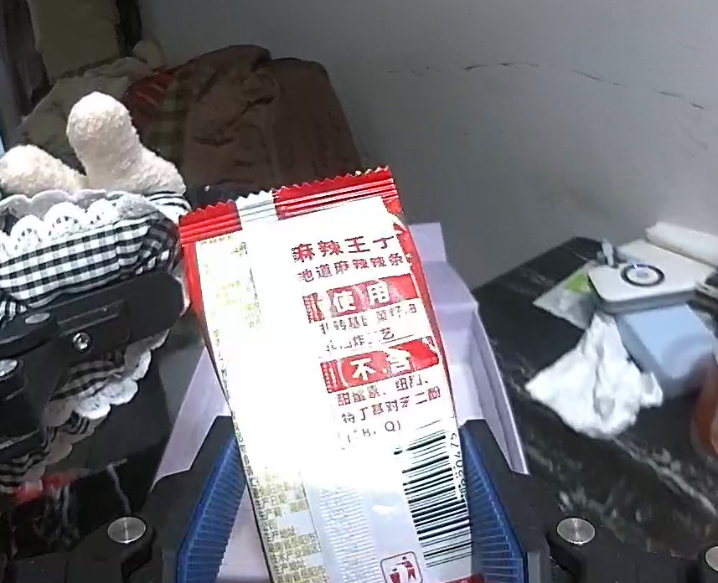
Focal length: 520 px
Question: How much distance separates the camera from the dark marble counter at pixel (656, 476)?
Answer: About 29.8 cm

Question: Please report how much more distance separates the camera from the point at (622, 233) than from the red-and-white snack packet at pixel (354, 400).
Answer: About 44.8 cm

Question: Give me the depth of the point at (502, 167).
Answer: About 69.8 cm

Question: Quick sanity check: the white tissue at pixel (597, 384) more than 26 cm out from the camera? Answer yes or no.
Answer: Yes

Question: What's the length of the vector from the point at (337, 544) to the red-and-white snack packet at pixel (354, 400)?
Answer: About 3.3 cm

